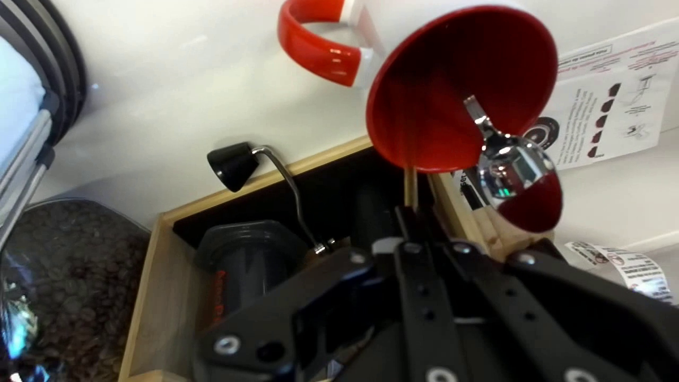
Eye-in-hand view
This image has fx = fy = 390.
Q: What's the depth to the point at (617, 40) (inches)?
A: Depth: 11.7 in.
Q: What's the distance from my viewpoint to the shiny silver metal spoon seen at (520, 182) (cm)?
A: Roughly 19.7 cm.
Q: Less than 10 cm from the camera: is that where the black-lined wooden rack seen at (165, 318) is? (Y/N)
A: N
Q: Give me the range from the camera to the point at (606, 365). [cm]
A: It's about 7.2 cm away.
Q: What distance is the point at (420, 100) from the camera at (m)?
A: Somewhere near 0.220 m.
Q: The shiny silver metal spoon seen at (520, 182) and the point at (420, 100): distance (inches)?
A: About 2.8 in.
